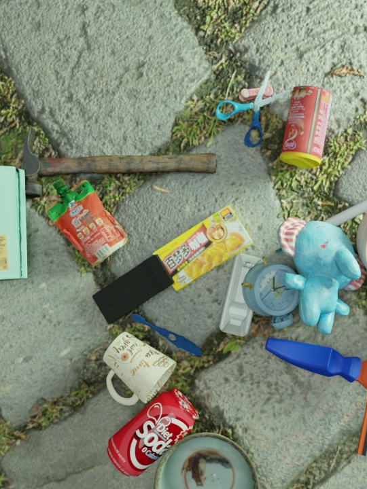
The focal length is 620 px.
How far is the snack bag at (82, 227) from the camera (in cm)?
102.9
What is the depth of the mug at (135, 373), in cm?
101.1
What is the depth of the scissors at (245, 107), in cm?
104.1
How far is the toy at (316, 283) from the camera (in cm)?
95.2
